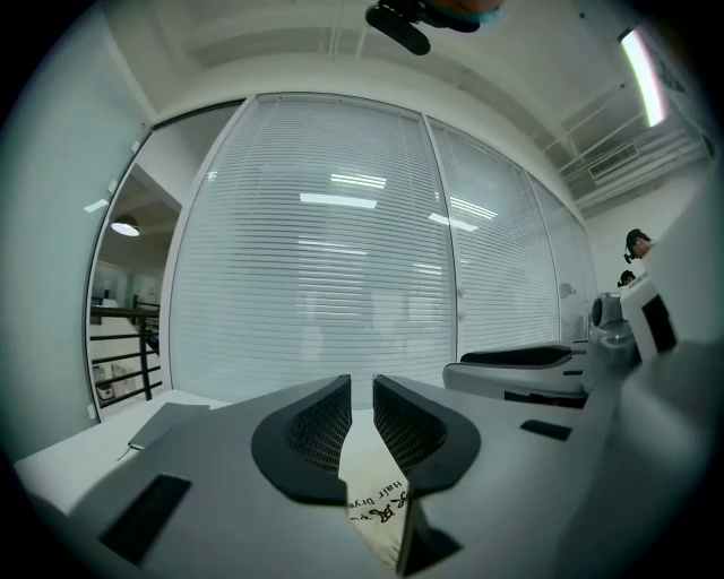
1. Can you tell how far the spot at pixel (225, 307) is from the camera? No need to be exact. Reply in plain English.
The depth of the spot at pixel (225, 307) is 0.48 meters.
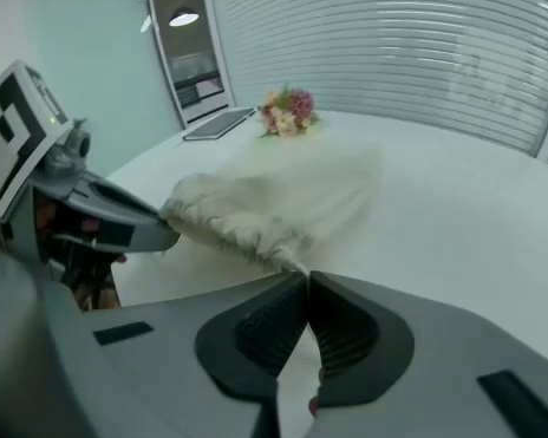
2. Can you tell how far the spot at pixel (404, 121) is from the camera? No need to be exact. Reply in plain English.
The depth of the spot at pixel (404, 121) is 0.32 meters.
